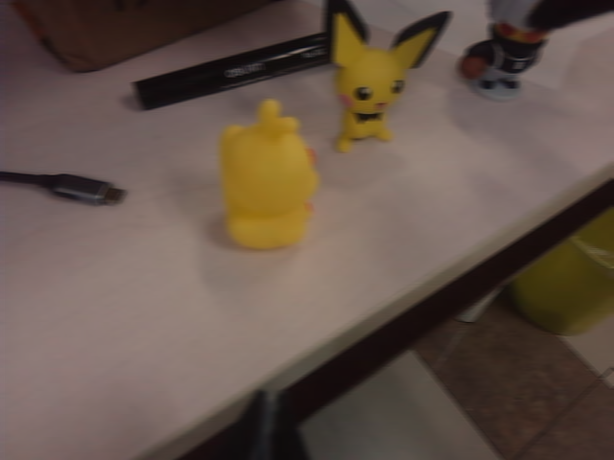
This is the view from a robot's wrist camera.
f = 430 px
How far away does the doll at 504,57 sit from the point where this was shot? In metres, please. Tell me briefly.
0.240 meters or so.
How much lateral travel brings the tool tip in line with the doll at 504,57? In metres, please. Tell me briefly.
My estimate is 0.111 meters right.
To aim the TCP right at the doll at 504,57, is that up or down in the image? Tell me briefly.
Up in the wrist-cam view.
